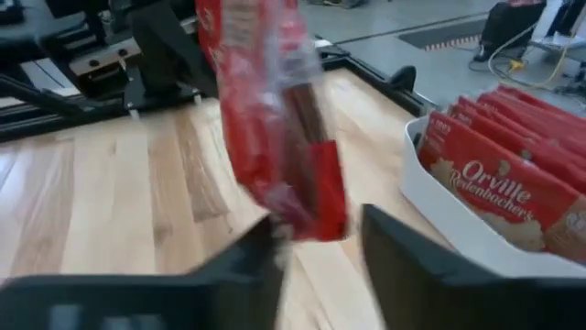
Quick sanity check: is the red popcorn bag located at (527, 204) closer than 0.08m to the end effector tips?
no
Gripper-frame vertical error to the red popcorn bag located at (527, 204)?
0.052m down
